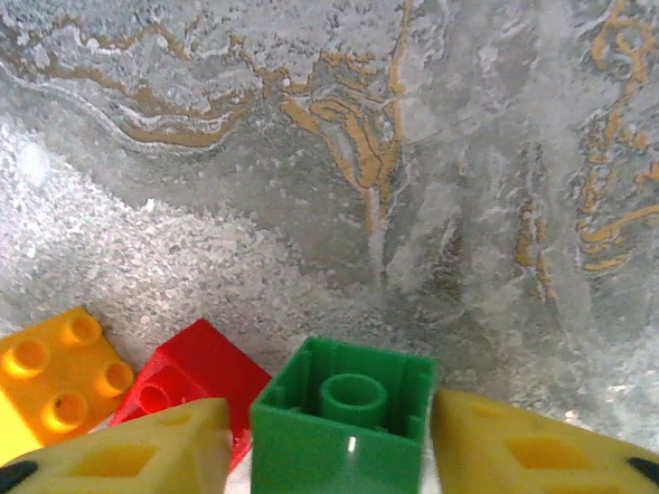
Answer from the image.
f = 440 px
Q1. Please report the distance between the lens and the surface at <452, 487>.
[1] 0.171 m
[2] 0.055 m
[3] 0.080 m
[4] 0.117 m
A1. 3

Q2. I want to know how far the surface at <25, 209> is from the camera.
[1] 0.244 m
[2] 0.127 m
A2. 2

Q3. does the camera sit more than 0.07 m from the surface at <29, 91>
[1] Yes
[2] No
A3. 1

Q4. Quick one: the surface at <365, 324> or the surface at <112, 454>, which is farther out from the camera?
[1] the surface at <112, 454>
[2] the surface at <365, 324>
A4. 2

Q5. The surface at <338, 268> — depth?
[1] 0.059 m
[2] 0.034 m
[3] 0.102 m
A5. 3

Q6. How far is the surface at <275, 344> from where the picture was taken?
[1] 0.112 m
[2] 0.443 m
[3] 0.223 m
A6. 1

